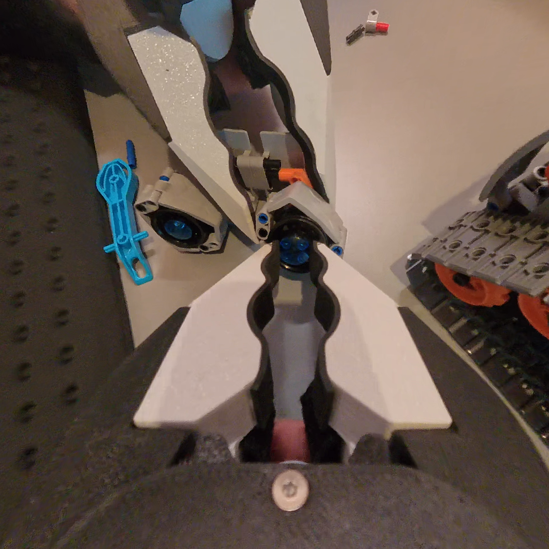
Q: Tell me the distance from the viewpoint to the surface at x=306, y=191. A rough figure will do.
A: 15 cm.
Q: The surface at x=251, y=351 is how far from the camera? A rough figure will do.
A: 8 cm.
Q: What's the camera's distance to the surface at x=472, y=335? A rough figure will do.
A: 16 cm.
Q: What's the depth of the surface at x=364, y=172 in this frame? A rough figure will do.
A: 20 cm.
Q: From the camera's point of view, is the surface at x=429, y=146 or the surface at x=58, y=72 farther away?
A: The surface at x=58, y=72.
